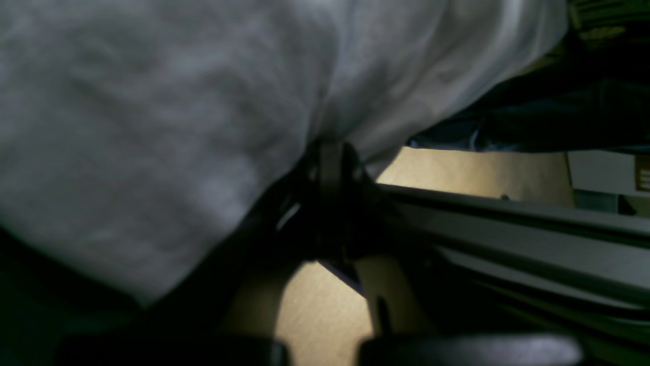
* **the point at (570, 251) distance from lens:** 14 cm
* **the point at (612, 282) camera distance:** 12 cm
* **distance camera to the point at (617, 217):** 14 cm
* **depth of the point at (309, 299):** 111 cm
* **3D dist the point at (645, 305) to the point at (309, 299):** 110 cm
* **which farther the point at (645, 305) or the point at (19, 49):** The point at (645, 305)
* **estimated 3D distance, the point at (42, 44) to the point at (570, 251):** 23 cm
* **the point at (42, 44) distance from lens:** 8 cm
